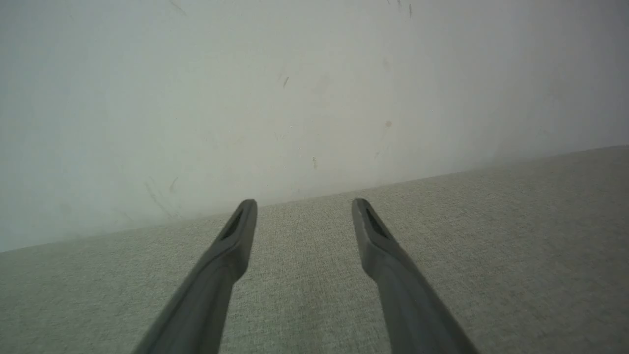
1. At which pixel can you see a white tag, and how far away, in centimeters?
not in the image
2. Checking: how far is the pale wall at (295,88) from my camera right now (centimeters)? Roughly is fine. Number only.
33
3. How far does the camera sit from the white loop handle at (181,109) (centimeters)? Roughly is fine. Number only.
not visible
